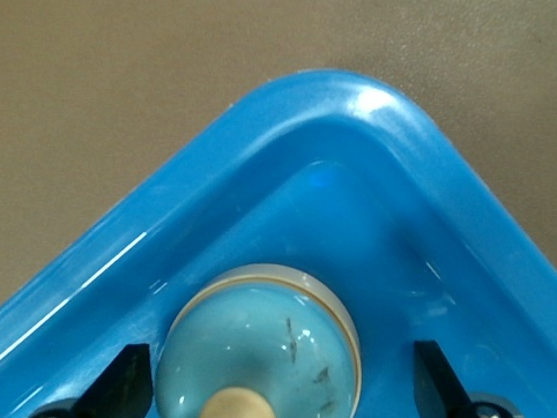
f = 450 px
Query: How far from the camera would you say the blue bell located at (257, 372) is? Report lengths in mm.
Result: 117 mm.
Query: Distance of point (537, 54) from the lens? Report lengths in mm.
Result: 138 mm.
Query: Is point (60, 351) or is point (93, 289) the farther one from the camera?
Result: Point (60, 351).
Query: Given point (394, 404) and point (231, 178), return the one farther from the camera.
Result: Point (394, 404).
